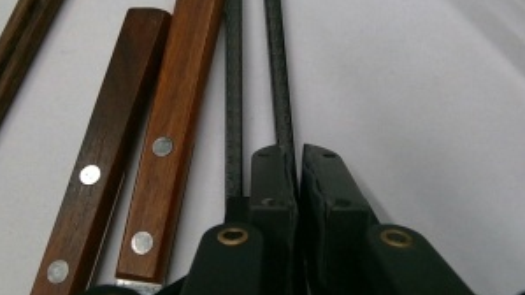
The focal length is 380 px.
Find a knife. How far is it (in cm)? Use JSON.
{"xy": [74, 241], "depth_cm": 10.1}
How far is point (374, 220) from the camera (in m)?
0.074
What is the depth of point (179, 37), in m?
0.122
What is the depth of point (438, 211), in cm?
10.5
